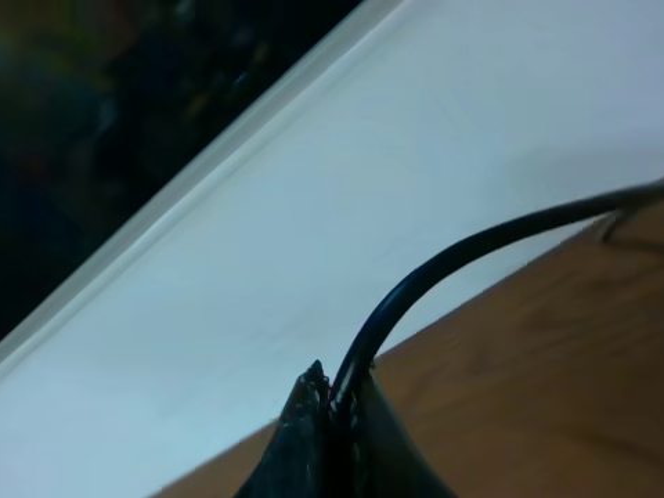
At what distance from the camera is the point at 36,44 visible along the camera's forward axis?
3.329 ft

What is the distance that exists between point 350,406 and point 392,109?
0.397 meters

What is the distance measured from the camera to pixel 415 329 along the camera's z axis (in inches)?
25.26

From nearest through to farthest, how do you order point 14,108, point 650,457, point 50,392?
point 650,457, point 50,392, point 14,108

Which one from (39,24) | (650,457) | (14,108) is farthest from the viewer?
(14,108)

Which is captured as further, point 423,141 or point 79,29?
point 79,29

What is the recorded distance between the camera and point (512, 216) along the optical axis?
1.761 feet

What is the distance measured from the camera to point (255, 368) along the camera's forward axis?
64.6 cm

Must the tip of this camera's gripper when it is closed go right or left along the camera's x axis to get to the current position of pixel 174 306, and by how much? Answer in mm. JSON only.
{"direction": "left", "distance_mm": 194}

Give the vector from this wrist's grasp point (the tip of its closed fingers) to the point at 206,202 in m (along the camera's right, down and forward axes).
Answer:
(-0.131, -0.083, 0.379)

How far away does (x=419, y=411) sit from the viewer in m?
0.573

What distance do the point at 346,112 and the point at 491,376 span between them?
0.352 meters

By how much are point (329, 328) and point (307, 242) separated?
0.151 meters

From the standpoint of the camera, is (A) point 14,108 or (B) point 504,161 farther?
(A) point 14,108

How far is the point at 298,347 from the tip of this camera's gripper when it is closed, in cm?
54.7

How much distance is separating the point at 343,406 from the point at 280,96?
15.92 inches

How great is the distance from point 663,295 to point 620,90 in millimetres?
218

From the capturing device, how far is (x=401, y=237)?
1.752ft

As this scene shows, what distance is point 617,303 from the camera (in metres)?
0.500

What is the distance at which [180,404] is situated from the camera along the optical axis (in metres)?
0.674

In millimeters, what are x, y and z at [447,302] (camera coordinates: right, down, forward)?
(156, 72, 613)

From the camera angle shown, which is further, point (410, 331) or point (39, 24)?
point (39, 24)

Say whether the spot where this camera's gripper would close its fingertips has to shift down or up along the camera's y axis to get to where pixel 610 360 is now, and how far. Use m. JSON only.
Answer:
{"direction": "down", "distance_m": 0.082}

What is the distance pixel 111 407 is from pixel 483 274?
0.567m

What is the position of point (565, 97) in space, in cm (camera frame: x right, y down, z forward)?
(23.4, -15.2, 45.2)

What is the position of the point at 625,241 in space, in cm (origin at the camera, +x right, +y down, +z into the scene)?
(34.8, -0.9, 53.5)

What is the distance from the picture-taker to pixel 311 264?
0.542m
